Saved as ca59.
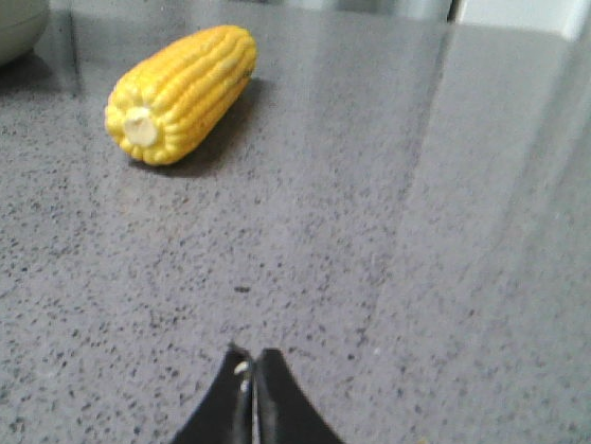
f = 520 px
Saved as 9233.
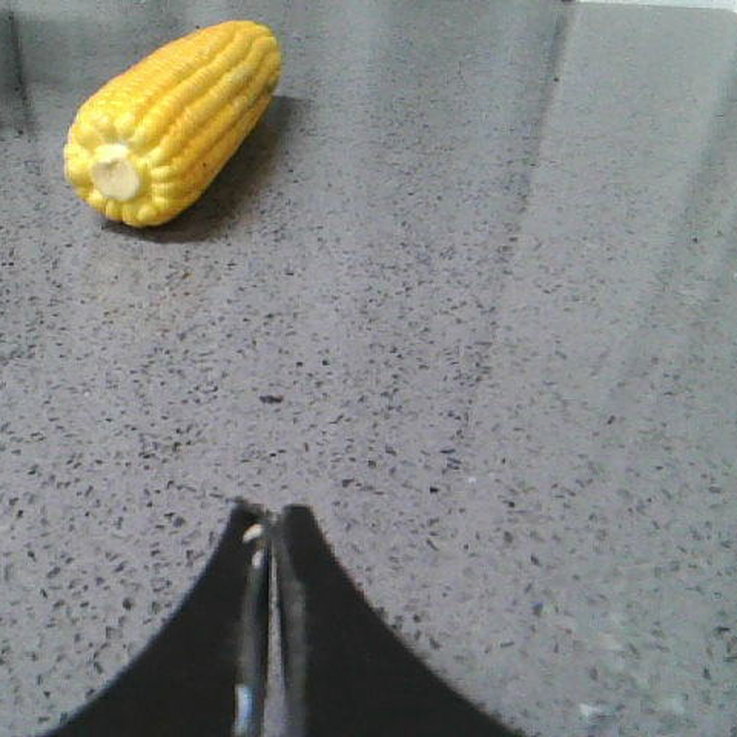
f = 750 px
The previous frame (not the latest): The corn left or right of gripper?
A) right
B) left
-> B) left
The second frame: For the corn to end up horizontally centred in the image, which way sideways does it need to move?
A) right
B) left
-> A) right
